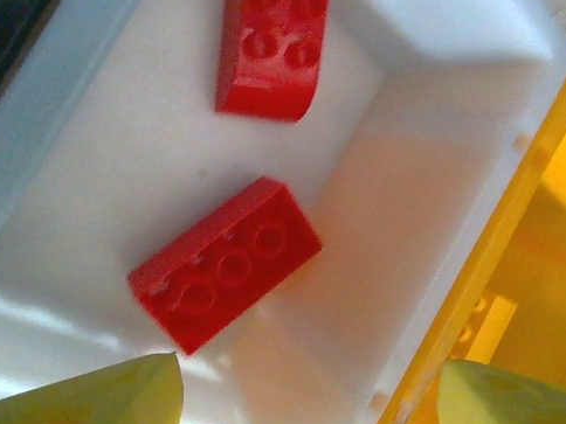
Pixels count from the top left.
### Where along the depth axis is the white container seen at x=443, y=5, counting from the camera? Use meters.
Around 0.139 m.

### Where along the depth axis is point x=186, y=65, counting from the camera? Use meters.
Around 0.161 m.

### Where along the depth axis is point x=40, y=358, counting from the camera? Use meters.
Around 0.130 m.

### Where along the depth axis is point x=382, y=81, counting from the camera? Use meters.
Around 0.194 m.

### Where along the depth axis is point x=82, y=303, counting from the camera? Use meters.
Around 0.164 m.

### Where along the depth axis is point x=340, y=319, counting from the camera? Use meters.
Around 0.154 m.

